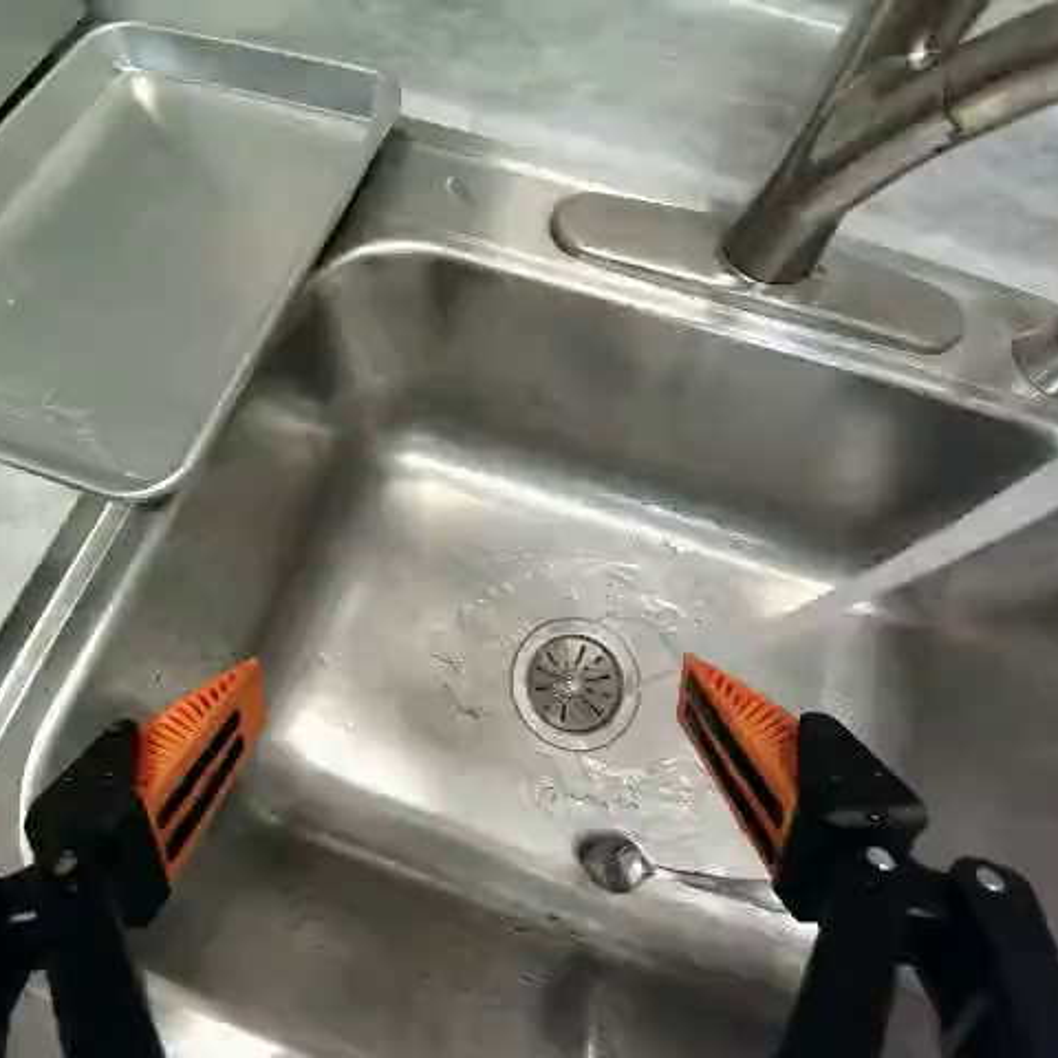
(1) If the metal tray located at (67, 318) were slid straight up to the top edge of the photo, would it still be in the left half?
Solution: yes
(2) If the metal tray located at (67, 318) slid sideways at a constant speed, which way, right or left, would get it out of the photo later?
Solution: right
